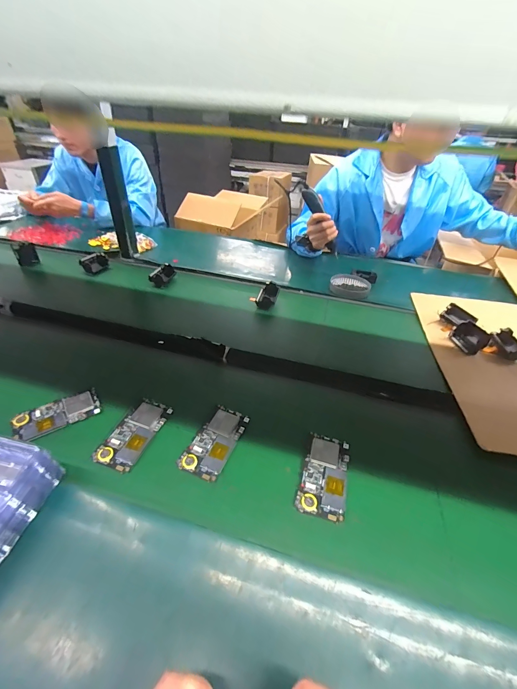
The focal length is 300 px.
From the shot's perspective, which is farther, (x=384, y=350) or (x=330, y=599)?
(x=384, y=350)

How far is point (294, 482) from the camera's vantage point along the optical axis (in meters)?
0.433

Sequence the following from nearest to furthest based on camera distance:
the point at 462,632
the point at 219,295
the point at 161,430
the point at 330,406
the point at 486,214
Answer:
the point at 462,632 < the point at 161,430 < the point at 330,406 < the point at 219,295 < the point at 486,214

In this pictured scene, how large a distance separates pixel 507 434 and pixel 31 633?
2.240ft

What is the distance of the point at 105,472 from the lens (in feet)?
1.409

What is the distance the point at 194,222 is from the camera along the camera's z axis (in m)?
1.303

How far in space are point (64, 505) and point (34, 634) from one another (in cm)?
12.5

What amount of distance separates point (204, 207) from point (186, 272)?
0.710 metres

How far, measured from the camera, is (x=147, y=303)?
3.069ft

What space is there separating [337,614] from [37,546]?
0.350 metres

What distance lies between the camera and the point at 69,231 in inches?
42.88

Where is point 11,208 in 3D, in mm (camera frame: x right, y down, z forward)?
(-1001, -552, 1231)

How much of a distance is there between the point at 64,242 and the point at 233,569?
1.170 meters

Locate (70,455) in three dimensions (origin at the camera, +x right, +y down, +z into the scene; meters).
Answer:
(-0.273, 0.161, 0.440)

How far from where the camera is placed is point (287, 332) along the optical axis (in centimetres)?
81.1

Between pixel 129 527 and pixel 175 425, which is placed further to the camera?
pixel 175 425

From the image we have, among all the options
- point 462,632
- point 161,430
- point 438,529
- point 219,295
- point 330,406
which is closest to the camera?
point 462,632

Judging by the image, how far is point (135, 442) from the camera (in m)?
0.467

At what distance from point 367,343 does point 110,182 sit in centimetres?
78.9

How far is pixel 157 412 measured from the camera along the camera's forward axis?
510 millimetres

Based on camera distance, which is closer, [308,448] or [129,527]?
[129,527]

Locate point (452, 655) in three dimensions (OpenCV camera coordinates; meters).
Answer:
(0.190, 0.305, 0.297)

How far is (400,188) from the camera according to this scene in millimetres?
1000
